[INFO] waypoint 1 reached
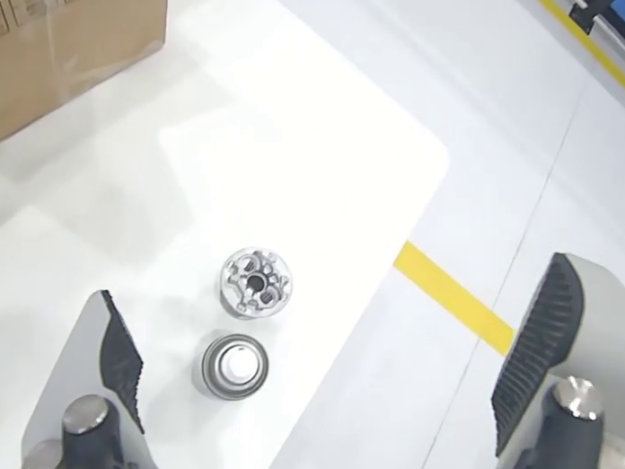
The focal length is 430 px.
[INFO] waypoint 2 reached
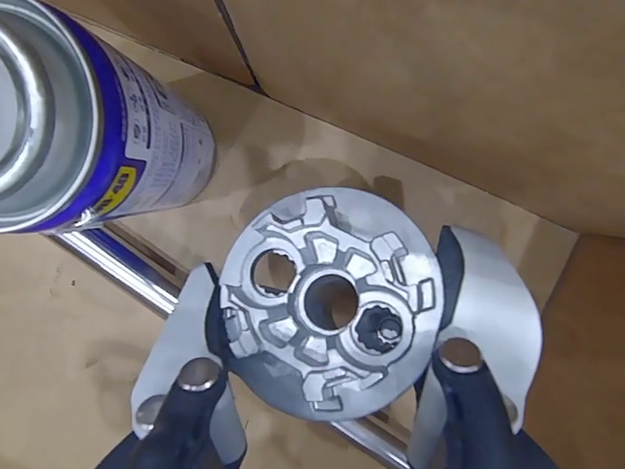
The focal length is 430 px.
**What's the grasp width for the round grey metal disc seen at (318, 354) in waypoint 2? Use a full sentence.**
The breadth of the round grey metal disc seen at (318, 354) in waypoint 2 is about 54 mm.

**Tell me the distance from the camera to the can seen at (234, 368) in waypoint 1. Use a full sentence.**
The depth of the can seen at (234, 368) in waypoint 1 is 278 mm.

